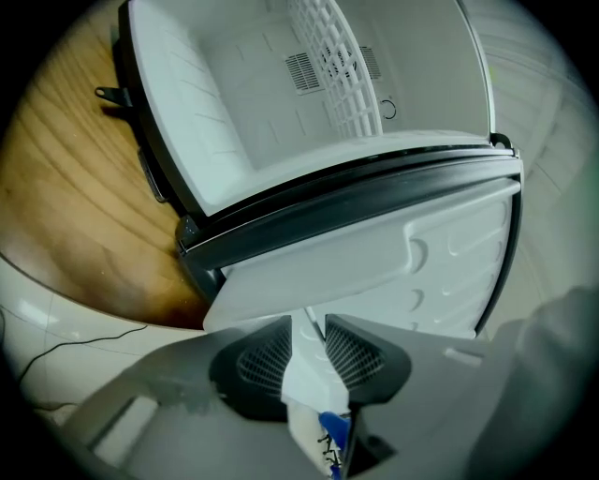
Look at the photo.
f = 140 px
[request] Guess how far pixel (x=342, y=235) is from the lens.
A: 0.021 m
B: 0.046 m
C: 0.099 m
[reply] C
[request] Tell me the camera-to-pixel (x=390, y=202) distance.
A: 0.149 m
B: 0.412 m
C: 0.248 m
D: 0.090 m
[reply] D
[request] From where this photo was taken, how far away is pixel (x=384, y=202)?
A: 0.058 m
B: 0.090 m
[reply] B
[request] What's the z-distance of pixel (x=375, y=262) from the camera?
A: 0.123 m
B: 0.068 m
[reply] B
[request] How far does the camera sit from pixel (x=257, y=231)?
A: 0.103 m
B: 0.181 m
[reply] A
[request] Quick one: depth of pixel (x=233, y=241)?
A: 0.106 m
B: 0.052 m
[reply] A
